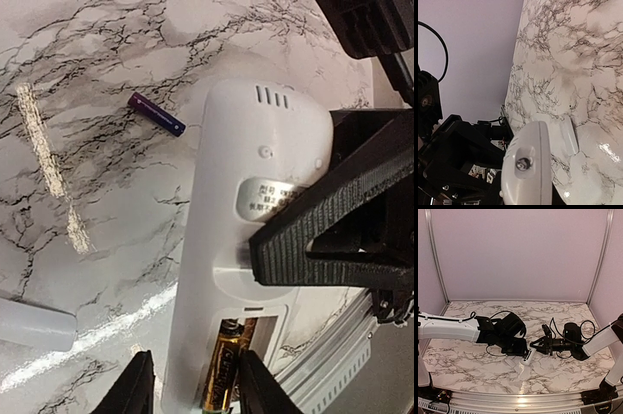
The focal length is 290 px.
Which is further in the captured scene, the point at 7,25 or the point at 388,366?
the point at 388,366

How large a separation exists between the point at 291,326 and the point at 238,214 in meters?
0.22

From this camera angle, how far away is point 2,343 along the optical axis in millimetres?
139

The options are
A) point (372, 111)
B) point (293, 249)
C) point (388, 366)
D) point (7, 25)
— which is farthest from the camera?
point (388, 366)

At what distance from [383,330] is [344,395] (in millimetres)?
115

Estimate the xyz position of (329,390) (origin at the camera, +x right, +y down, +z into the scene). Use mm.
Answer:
(158, 231, 297)

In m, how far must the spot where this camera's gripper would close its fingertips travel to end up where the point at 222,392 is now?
0.02

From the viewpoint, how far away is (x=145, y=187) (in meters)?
0.19

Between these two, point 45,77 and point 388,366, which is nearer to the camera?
point 45,77

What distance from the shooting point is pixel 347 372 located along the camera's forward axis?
0.32 metres

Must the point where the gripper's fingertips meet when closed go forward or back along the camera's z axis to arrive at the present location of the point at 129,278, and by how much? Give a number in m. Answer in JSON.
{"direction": "forward", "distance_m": 0.092}

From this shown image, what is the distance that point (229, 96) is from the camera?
0.08 meters

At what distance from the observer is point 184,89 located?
206 millimetres

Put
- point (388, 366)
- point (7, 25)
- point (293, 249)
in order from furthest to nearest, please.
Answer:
point (388, 366) → point (7, 25) → point (293, 249)

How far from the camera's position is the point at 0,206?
144 mm

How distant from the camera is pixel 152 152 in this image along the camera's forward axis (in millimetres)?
193

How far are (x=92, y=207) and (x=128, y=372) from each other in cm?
12.1

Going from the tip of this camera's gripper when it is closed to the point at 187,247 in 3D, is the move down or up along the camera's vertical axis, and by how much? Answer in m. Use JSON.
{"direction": "up", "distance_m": 0.042}

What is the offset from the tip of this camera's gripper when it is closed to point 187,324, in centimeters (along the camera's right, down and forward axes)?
(-0.3, -1.6, 0.0)

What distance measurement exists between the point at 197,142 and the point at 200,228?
13.6 cm

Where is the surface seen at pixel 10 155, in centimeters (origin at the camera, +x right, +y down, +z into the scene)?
(-11.9, -3.3, 14.7)

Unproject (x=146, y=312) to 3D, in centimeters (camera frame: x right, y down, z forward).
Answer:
(-4.1, 7.3, 18.9)

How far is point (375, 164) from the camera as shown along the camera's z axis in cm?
7.5

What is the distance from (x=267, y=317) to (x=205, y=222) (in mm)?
44

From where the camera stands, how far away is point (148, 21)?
19.2 cm

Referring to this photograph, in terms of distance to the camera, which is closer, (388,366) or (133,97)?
(133,97)

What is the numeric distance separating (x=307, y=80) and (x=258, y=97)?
9.60 inches
